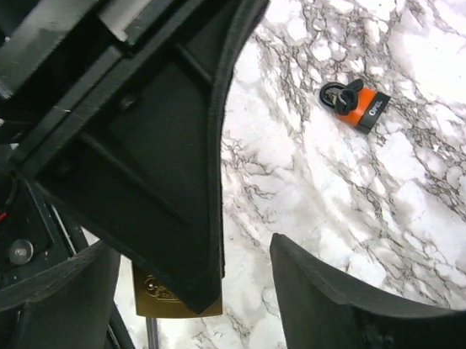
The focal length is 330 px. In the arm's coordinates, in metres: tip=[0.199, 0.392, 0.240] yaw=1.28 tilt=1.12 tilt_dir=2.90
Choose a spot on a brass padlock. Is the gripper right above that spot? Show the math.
Brass padlock: at (158, 298)
Where the gripper would land: (195, 242)
Gap right in the picture ~ -0.014 m
Gap up in the picture ~ -0.023 m
Picture right, in the arm's axes = (cos(yaw), sin(yaw)) = (cos(1.28), sin(1.28)) = (0.287, 0.958)
Picture up, in the arm's axes = (-sin(yaw), cos(yaw)) = (-0.958, 0.287)
Move = gap right * picture right + gap up * picture up = -0.014 * (0.287, 0.958) + (-0.023) * (-0.958, 0.287) = (0.018, -0.020) m
Goal = tip + move = (0.199, 0.392) + (0.018, -0.020) = (0.217, 0.372) m
Distance to move = sqrt(0.018**2 + (-0.020)**2) = 0.027 m
Lined up (within 0.02 m)? 0.027 >= 0.02, so no
